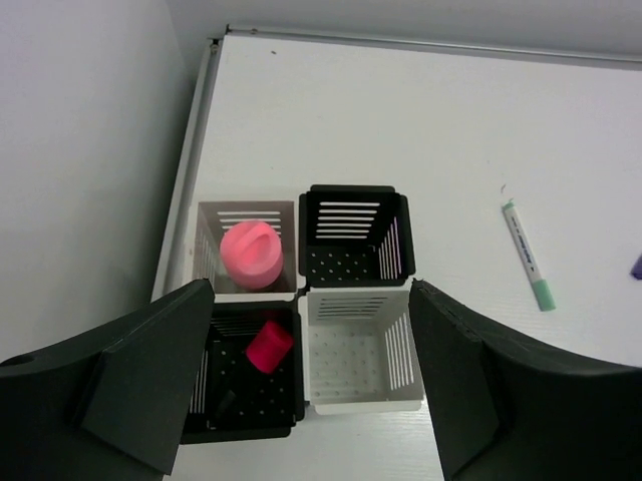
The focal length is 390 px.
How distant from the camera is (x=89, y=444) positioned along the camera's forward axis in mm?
74

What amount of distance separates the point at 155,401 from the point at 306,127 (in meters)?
0.410

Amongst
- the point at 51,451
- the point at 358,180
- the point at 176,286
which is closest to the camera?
the point at 51,451

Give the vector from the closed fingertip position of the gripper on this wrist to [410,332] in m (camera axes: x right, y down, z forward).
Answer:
(0.068, 0.046, 0.129)

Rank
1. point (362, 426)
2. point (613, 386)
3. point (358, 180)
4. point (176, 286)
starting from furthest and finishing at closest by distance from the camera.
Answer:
point (358, 180) > point (176, 286) > point (362, 426) > point (613, 386)

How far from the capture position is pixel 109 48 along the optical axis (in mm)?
415

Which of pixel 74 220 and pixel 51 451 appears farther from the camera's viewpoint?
pixel 74 220

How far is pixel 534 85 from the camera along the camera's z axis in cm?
53.0

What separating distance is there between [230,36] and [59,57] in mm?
249

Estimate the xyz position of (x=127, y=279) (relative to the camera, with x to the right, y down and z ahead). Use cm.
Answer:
(-24.4, 4.8, 48.5)

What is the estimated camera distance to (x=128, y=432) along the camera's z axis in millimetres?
89

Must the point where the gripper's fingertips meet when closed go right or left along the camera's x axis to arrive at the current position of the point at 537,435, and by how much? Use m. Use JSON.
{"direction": "right", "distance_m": 0.040}

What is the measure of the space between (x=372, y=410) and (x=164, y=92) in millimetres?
524

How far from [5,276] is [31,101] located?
0.447 ft

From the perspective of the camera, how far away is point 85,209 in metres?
0.388

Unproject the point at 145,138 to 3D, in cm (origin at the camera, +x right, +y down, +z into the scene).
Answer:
(-23.8, -13.6, 51.9)

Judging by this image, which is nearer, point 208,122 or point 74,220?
point 74,220

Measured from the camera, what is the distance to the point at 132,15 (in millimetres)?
461

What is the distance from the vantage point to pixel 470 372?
8.8 cm

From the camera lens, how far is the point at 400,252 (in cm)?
31.0

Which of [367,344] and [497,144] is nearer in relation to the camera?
[367,344]

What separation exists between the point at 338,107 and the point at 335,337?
0.283 meters

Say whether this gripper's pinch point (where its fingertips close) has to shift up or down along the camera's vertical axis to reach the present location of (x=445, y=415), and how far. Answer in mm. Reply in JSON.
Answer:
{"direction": "down", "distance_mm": 29}

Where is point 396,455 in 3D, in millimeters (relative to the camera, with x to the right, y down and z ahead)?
(61, 182, 331)

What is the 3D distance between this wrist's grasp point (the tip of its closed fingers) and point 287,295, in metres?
0.127

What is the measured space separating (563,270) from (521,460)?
410mm

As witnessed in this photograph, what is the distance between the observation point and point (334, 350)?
36.1 centimetres
